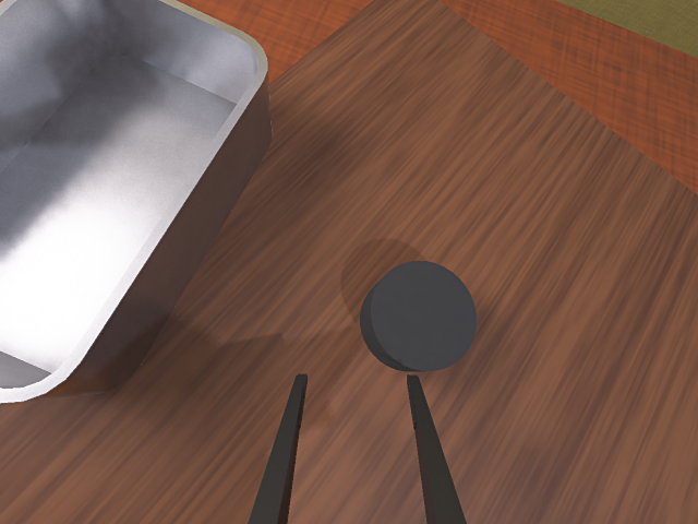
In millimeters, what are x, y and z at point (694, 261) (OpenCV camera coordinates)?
(226, 0, 241)

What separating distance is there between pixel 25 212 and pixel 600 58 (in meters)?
0.39

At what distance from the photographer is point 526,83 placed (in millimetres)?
264

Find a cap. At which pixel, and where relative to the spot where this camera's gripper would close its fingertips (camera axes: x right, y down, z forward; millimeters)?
[419, 318], offset (29, -23, 16)

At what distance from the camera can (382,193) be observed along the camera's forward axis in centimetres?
21.9

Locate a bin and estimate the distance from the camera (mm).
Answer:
(111, 176), 193 mm

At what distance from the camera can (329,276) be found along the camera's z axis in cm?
20.0

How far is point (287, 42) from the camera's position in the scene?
24.2cm

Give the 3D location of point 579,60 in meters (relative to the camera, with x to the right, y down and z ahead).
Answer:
(0.175, -0.153, 0.281)

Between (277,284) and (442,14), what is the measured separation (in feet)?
0.76

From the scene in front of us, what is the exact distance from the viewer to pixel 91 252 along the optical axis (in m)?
0.18

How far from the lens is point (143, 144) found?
201 millimetres

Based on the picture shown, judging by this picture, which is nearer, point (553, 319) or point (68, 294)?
point (68, 294)

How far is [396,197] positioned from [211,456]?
164 mm

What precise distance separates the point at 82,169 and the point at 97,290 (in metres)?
0.07

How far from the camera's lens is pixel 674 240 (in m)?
0.24

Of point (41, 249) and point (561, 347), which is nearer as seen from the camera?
point (41, 249)

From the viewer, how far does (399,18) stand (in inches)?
10.35

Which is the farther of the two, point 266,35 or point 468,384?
point 266,35
